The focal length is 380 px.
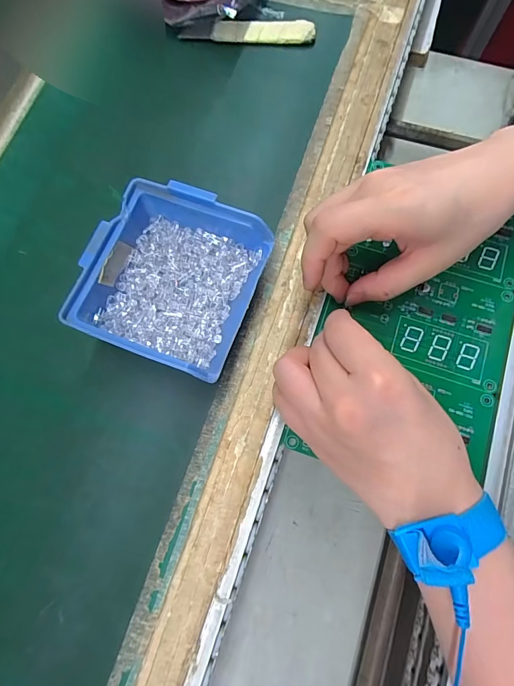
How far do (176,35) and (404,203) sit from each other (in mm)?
272

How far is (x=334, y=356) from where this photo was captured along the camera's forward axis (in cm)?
20.2

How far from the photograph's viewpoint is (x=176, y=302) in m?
0.25

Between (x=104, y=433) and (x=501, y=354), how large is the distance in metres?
0.27

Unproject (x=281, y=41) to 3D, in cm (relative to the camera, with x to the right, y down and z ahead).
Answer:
(2.0, -25.2, 31.9)

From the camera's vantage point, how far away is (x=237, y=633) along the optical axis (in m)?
0.32

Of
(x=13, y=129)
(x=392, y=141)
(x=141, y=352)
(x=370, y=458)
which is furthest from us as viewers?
(x=392, y=141)

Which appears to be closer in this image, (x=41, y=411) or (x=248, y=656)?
(x=41, y=411)

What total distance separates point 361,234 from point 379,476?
0.12 m

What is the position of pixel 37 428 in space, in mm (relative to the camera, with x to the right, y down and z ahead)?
(-143, 56, 249)

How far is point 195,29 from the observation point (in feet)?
1.03

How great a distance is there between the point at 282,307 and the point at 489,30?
922 millimetres

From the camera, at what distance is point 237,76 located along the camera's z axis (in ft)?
1.04

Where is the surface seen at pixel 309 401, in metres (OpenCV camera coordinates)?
(0.028, 0.031, 0.202)

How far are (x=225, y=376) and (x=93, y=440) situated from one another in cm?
9.4

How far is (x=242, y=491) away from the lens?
0.23 metres

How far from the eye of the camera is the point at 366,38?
0.32 meters

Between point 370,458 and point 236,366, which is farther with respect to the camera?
point 236,366

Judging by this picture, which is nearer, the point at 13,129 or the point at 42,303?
the point at 42,303

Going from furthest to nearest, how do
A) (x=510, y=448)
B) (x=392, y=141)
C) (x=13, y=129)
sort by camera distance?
(x=392, y=141) > (x=13, y=129) > (x=510, y=448)

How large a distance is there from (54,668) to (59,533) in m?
0.07

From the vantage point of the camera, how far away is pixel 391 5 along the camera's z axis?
32.6 centimetres

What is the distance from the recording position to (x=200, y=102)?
320mm
